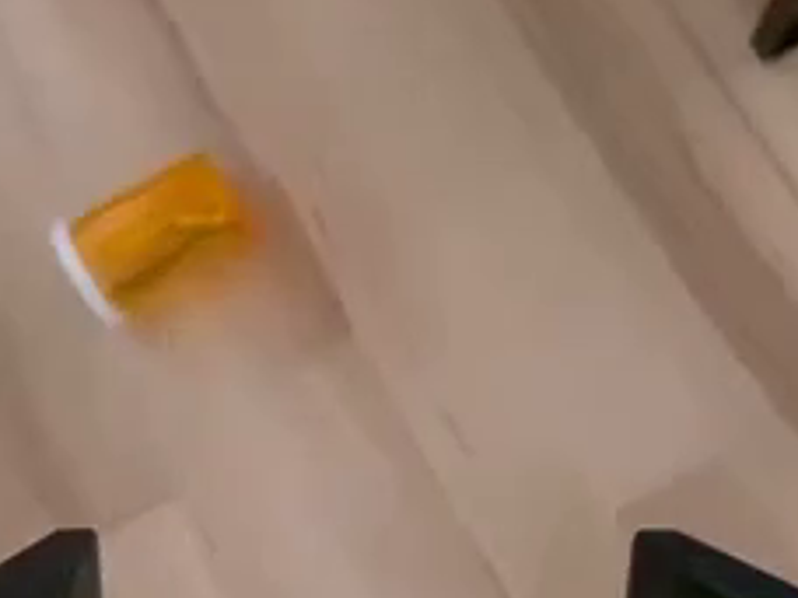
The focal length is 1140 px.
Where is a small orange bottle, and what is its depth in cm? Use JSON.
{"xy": [166, 229], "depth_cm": 42.0}
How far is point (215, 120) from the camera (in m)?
0.460
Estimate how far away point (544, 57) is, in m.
0.432
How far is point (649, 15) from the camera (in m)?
0.425
